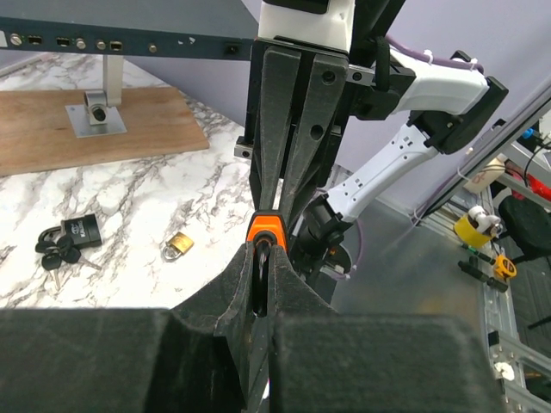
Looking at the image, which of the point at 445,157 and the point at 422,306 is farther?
the point at 445,157

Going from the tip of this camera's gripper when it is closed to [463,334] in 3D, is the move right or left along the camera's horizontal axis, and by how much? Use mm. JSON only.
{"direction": "right", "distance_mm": 25}

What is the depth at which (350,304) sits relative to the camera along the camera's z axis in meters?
0.687

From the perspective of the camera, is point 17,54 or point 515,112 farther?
point 17,54

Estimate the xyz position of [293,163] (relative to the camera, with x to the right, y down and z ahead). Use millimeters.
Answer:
(10, -29, 211)

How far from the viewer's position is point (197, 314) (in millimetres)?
75

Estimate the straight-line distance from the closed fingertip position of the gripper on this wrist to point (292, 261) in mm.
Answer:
555

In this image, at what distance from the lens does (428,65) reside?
0.384 metres

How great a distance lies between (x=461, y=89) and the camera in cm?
41.8

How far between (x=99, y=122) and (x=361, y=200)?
56.1cm

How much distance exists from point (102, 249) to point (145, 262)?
0.075 metres

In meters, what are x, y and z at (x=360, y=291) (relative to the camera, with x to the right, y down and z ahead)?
(0.175, 0.171, 0.715)

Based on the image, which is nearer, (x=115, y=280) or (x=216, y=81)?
(x=115, y=280)

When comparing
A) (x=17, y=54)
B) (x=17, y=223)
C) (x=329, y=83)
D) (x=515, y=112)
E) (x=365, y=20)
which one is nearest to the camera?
(x=329, y=83)

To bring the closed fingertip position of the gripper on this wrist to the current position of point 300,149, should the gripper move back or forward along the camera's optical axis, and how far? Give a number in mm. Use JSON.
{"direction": "forward", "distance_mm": 62}

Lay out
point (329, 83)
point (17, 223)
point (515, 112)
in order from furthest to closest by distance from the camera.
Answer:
point (515, 112)
point (17, 223)
point (329, 83)

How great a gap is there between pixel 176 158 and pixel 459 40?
2.055 feet

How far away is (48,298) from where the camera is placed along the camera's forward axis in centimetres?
50.2

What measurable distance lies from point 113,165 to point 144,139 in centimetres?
9.5

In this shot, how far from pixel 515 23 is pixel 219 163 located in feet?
2.097

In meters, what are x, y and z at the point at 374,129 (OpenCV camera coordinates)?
(0.240, -0.200, 0.830)

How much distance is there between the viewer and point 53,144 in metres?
0.653

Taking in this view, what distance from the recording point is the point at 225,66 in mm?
851

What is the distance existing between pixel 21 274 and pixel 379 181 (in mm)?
583

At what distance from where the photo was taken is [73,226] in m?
0.555

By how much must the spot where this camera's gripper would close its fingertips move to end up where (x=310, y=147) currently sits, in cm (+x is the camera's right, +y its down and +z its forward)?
(2.7, -5.8, 6.2)

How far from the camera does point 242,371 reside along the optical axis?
6.8 cm
